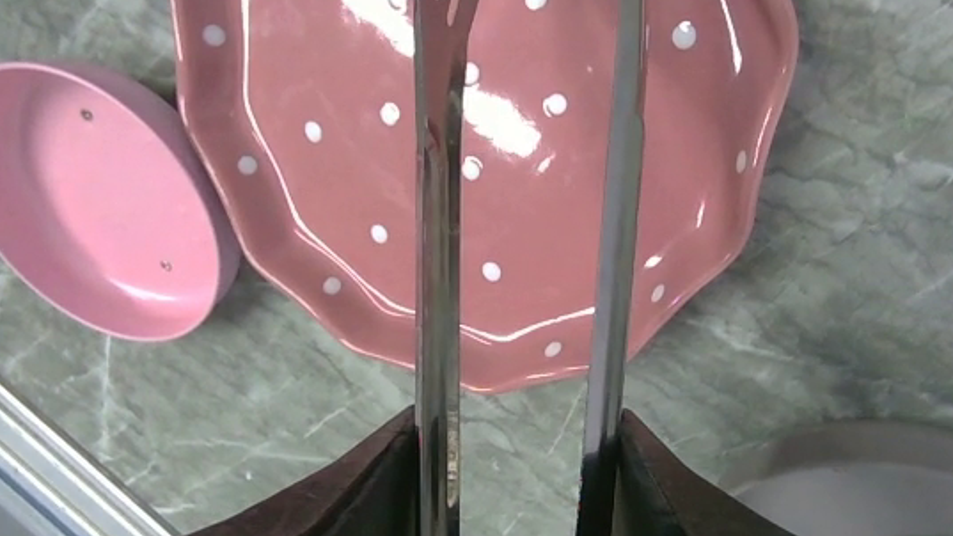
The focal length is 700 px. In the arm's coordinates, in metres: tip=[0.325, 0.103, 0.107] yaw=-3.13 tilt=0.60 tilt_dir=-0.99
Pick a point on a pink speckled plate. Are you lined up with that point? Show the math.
Pink speckled plate: pixel (290, 0)
Going straight down, the gripper lands at: (627, 291)
Gap right in the image ≈ -0.112 m
Gap up in the image ≈ 0.090 m
Image right, in the arm's axes = (cos(yaw), sin(yaw)) = (cos(-3.13), sin(-3.13)) = (-1.000, -0.012)
Image up, in the arm's axes = (-sin(yaw), cos(yaw)) = (0.012, -1.000)
Move = gap right × image right + gap up × image up = -0.112 × (-1.000, -0.012) + 0.090 × (0.012, -1.000) = (0.113, -0.089) m
Target = tip + move = (0.325, 0.103) + (0.113, -0.089) = (0.438, 0.014) m
Length of the move = √(0.113² + (-0.089)²) = 0.144 m
Lined up (within 0.02 m)? 0.144 ≥ 0.02, so no
